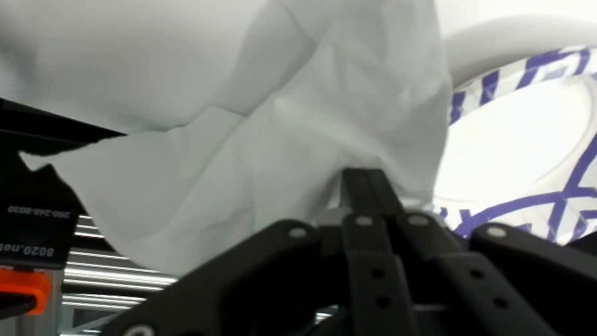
By my estimate, the surface at (x=454, y=183) is 27.6cm from the camera.
The camera sees the surface at (x=369, y=21) at a depth of 17.2cm.
Weighing the surface at (x=104, y=258) against the surface at (x=60, y=9) for camera distance, the nearer is the surface at (x=60, y=9).
From the surface at (x=454, y=183) to the surface at (x=576, y=260) it is 16.6cm.
